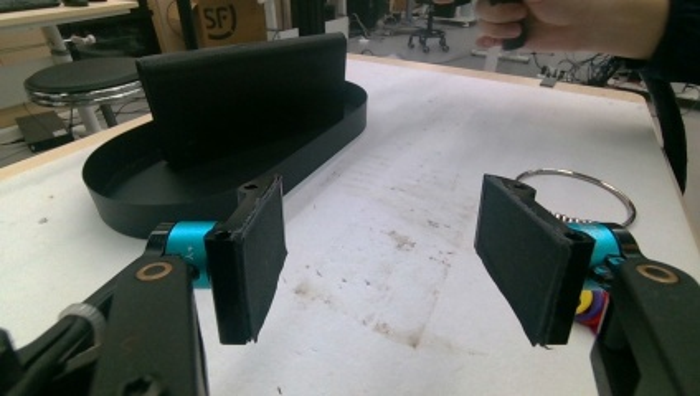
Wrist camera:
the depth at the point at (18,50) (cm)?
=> That's 142 cm.
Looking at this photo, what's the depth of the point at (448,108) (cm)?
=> It's about 45 cm away.
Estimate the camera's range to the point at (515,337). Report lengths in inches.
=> The camera is 7 in from the point at (515,337).
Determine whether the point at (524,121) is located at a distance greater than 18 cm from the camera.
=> yes
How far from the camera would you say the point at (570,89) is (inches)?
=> 20 in, roughly.
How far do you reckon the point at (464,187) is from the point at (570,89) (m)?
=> I'd say 0.33 m.
